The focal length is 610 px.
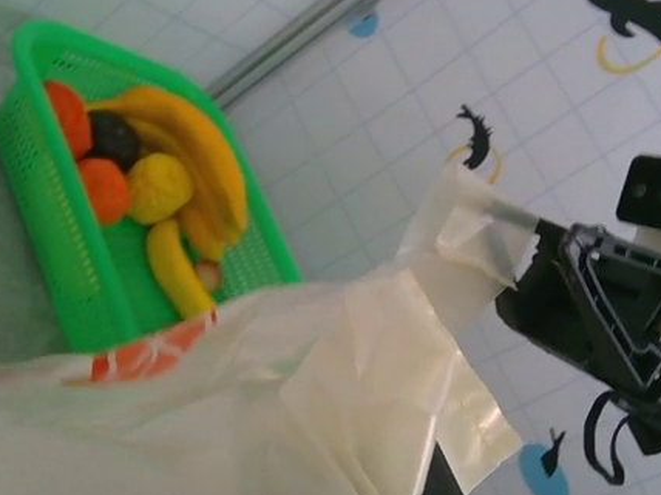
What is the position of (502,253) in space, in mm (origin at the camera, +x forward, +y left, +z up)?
(306, -89, -3)

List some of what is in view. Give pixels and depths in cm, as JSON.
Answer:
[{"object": "green basket", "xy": [27, 187], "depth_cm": 51.5}]

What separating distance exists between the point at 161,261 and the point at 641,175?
45.1 cm

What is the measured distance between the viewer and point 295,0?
0.803 meters

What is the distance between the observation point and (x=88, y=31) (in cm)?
69.2

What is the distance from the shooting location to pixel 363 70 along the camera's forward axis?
0.827 metres

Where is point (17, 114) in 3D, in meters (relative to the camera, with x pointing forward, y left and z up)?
(0.514, 0.255, 0.109)

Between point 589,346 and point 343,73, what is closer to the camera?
point 589,346

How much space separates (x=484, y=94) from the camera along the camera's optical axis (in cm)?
75.6

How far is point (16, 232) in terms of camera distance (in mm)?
522

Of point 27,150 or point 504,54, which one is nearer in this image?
point 27,150

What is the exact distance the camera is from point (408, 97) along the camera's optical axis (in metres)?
0.800

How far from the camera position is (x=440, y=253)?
0.289 meters

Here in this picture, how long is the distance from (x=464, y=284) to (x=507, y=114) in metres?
0.512

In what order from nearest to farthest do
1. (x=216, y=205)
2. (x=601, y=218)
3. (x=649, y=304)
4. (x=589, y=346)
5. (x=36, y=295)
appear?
1. (x=649, y=304)
2. (x=589, y=346)
3. (x=36, y=295)
4. (x=216, y=205)
5. (x=601, y=218)

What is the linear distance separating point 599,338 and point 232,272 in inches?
18.75

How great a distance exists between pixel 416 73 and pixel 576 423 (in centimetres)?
49.0

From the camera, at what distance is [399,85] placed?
31.69 inches
